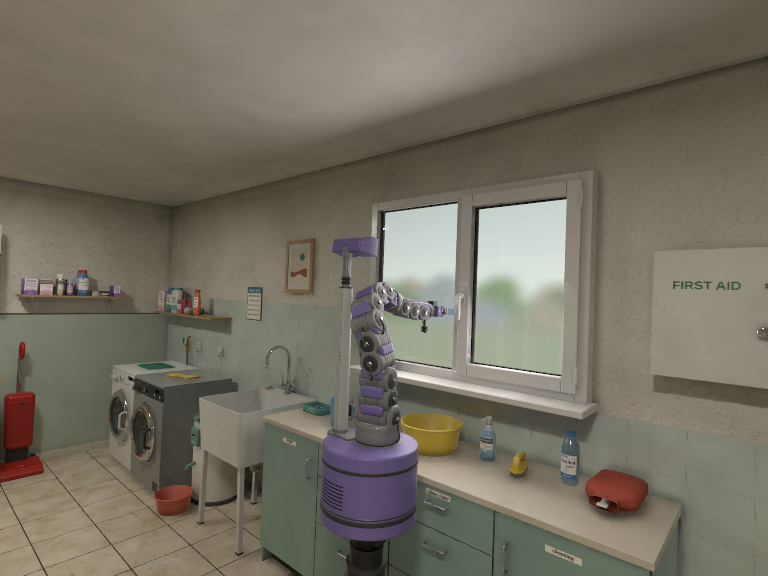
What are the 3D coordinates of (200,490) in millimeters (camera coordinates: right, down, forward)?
(-1253, 1383, 2984)

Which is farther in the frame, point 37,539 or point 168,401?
point 168,401

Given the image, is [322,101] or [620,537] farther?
[322,101]

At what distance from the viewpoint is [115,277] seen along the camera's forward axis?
438.9 centimetres

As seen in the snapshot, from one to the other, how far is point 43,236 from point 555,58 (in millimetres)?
4406

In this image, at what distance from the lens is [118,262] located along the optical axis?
14.460 ft

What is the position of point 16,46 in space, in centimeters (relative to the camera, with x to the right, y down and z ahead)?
(-140.1, -92.0, 166.5)

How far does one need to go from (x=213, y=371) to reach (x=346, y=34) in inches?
133.33

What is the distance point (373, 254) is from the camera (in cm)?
166.2

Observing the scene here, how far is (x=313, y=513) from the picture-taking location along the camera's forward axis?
2.283m

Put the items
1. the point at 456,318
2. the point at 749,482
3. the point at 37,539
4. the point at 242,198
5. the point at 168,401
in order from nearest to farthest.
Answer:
the point at 749,482 < the point at 456,318 < the point at 37,539 < the point at 168,401 < the point at 242,198

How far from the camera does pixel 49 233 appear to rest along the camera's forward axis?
13.071ft

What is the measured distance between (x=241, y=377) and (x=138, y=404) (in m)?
0.856

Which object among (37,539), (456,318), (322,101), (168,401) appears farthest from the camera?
(168,401)

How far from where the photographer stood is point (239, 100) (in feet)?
6.770

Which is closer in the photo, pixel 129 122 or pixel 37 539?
pixel 129 122

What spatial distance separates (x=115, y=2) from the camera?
1385 mm

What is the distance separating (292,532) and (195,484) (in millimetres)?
1272

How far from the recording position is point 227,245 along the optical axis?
3.999m

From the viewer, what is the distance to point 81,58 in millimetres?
1735

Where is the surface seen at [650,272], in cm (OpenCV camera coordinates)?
(107.1, -6.2, 175.5)

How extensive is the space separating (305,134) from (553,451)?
207.5 cm

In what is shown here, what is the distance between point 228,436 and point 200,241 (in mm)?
2312
